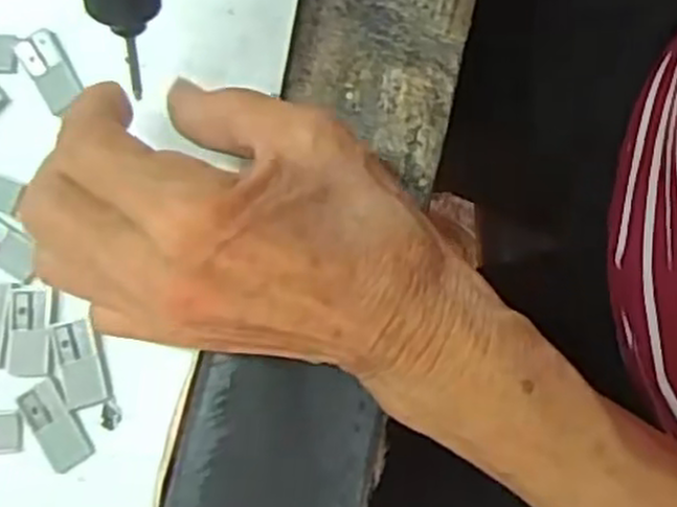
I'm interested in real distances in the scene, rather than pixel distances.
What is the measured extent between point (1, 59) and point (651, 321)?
0.253 m

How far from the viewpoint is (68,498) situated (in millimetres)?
261

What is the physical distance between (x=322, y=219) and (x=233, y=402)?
0.078 metres

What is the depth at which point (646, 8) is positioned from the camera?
13.90 inches

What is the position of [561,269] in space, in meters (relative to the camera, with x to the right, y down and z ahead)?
(0.126, 0.009, 0.449)

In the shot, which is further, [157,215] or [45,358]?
[45,358]

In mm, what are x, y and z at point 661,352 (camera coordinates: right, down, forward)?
(123, 38, 300)

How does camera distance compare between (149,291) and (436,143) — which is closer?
(149,291)

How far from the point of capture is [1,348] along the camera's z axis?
0.270 meters

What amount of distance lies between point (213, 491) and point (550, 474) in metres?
0.100

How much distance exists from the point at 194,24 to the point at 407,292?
130mm

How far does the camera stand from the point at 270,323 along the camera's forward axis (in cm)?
21.1

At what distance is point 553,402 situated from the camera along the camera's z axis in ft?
0.704

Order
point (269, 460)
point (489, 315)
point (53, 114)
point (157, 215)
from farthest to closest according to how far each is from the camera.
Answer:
point (53, 114) > point (269, 460) > point (489, 315) > point (157, 215)

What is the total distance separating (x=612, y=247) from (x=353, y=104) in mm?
133

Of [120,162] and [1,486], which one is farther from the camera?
[1,486]

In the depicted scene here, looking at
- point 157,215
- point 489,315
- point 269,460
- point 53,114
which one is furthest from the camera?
point 53,114

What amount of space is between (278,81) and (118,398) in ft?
0.377

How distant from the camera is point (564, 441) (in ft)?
0.710

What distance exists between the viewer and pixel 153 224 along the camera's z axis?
7.55 inches

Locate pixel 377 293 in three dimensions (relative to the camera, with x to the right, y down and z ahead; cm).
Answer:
(1.0, 1.0, 20.6)

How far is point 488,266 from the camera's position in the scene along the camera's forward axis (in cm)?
45.7

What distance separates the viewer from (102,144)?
0.204m
